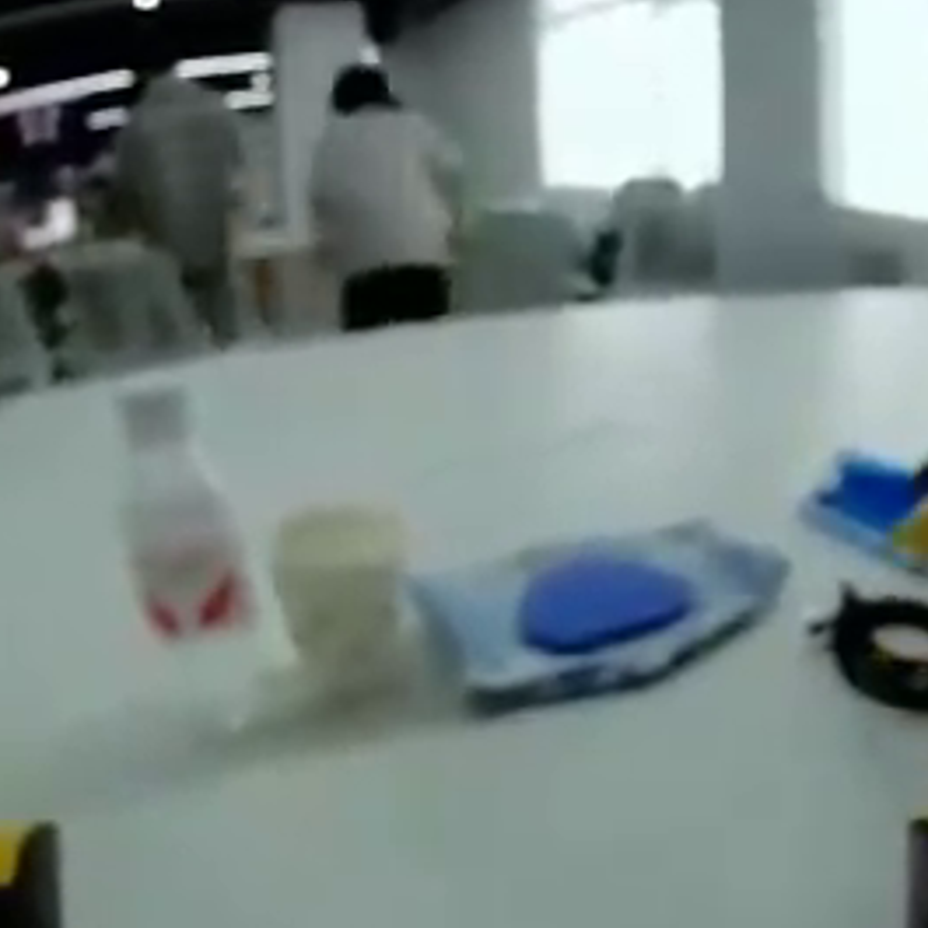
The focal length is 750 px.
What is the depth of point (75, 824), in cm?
28.8
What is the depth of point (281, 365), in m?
1.02
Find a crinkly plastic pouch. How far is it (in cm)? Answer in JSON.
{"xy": [604, 614], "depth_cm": 41.3}
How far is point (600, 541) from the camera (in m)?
0.49
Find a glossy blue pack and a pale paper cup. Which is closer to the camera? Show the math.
Glossy blue pack: pixel (870, 502), depth ~ 52.1 cm
Pale paper cup: pixel (348, 593), depth ~ 34.2 cm
Comparison: 34.2 < 52.1
Closer to the camera: pale paper cup
